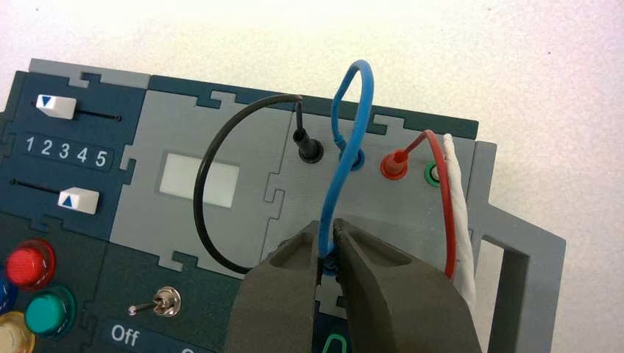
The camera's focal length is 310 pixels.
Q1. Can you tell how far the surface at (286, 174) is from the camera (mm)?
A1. 176 mm

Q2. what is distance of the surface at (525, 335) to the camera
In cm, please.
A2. 14.5 cm

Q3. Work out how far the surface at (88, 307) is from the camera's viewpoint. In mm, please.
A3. 190 mm

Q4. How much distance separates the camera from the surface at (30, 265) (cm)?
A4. 19.2 cm

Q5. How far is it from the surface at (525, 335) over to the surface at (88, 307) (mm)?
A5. 241 mm

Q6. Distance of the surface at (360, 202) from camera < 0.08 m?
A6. no

